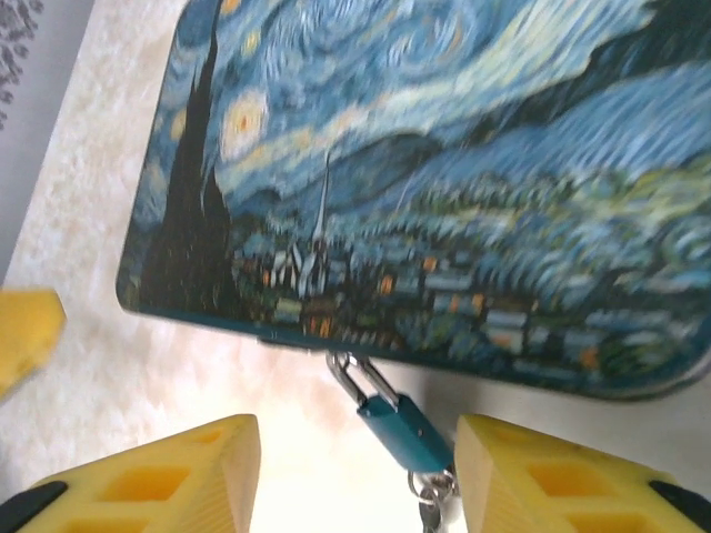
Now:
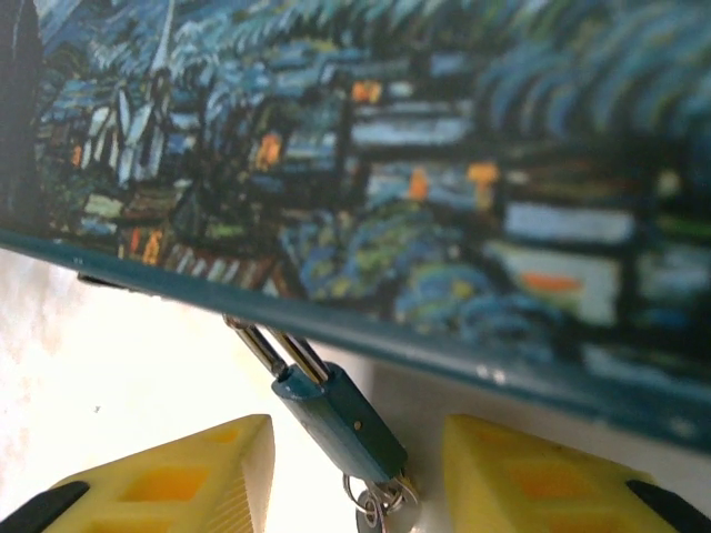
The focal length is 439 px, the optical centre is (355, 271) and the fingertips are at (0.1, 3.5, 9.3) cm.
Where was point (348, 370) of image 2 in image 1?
[411, 395]
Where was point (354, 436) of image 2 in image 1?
[418, 441]
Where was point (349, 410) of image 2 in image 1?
[413, 422]
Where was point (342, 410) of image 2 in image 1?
[409, 422]
